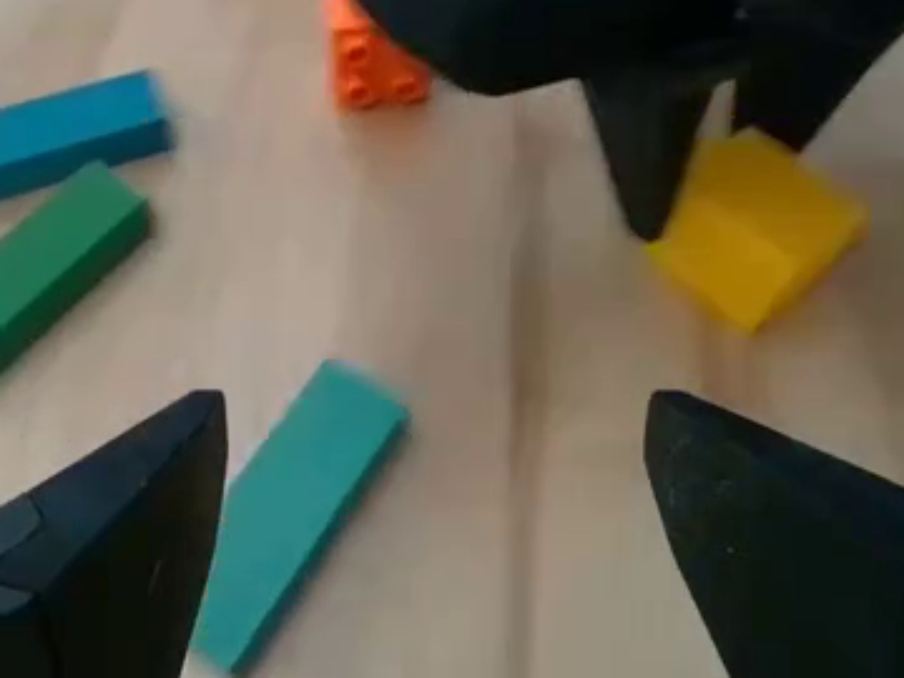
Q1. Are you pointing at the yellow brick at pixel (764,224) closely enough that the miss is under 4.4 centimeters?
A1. No.

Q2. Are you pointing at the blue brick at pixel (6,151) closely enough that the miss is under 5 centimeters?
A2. No.

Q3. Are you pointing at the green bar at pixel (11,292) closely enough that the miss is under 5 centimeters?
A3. No.

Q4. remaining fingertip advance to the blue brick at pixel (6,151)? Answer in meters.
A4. 0.144 meters.

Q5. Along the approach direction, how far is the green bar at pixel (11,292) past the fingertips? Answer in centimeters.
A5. 10.6 centimeters.

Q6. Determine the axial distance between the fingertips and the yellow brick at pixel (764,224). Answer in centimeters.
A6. 9.7 centimeters.

